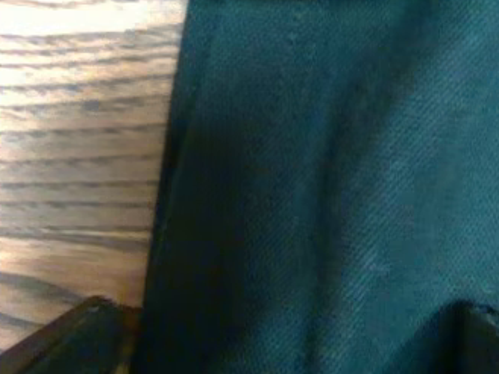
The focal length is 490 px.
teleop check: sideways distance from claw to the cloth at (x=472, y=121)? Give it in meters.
Right 0.033 m.
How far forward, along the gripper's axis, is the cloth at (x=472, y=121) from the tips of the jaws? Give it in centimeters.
1.1 cm.
